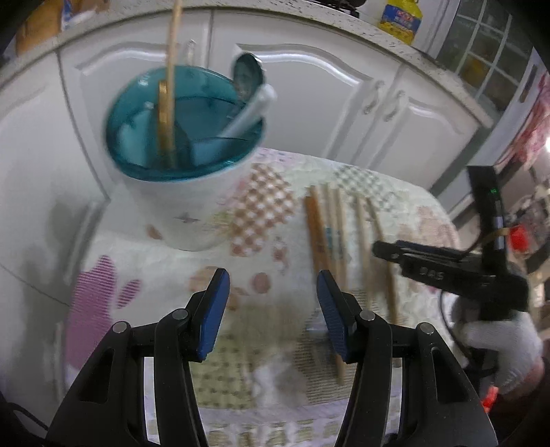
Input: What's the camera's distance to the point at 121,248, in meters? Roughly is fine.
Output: Approximately 0.18 m
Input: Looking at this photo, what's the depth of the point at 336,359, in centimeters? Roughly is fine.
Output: Approximately 16 cm
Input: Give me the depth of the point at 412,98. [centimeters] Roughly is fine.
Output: Approximately 40 cm
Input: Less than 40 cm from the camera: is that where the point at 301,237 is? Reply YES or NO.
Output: YES
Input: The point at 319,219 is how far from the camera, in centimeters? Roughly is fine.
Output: Approximately 24 cm
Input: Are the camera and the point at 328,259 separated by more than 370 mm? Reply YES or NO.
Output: NO
